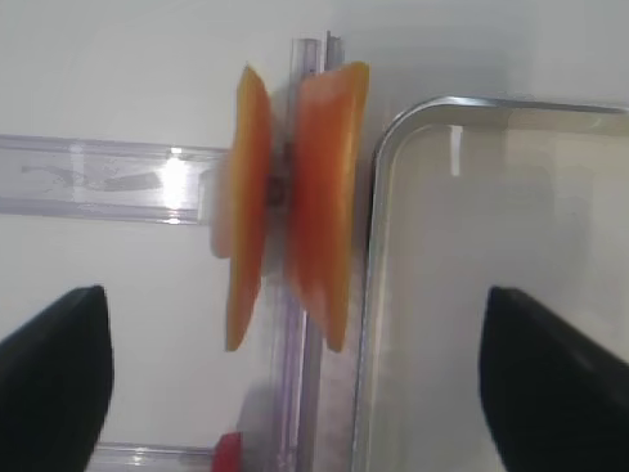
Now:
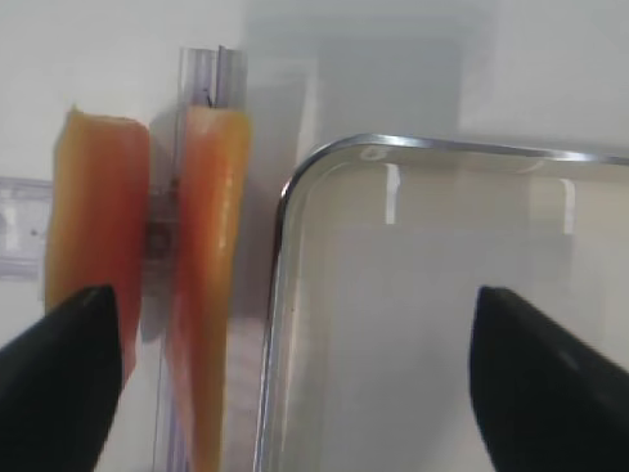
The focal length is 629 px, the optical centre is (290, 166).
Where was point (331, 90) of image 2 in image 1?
[412, 67]
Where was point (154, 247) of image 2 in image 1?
[274, 197]
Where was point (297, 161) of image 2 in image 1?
[385, 126]
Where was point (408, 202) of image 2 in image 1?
[478, 158]
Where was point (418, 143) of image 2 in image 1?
[486, 105]
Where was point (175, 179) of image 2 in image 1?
[288, 142]
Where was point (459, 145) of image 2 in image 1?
[521, 106]
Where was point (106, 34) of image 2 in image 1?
[233, 30]
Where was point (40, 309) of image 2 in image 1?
[185, 248]
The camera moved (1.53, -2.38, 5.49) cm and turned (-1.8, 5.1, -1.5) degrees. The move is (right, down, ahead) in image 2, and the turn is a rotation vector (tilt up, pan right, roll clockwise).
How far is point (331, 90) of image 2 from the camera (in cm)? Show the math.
Same point in image 1: (412, 67)
Lens distortion: small
With the camera's turn undone = (412, 67) rotated by (1.8, -5.1, 1.5) degrees = (358, 51)
Shift in y = 51 - 90 = -39 px
Pixels from centre = 51 - 166 = -115 px
Depth = (focal length * move down - pixels from centre * move ahead) / shift = (629 * (-2.38) - (-115) * 5.49) / (-39) = (-1497.02 - (-631.35)) / (-39) = -865.67 / (-39) = 22.2 cm
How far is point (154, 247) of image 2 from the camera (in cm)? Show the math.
Same point in image 1: (274, 197)
Lens distortion: small
With the camera's turn undone = (274, 197) rotated by (1.8, -5.1, 1.5) degrees = (217, 176)
Shift in y = 176 - 247 = -71 px
Pixels from centre = 176 - 166 = 10 px
Depth = (focal length * move down - pixels from centre * move ahead) / shift = (629 * (-2.38) - 10 * 5.49) / (-71) = (-1497.02 - 54.9) / (-71) = -1551.92 / (-71) = 21.9 cm
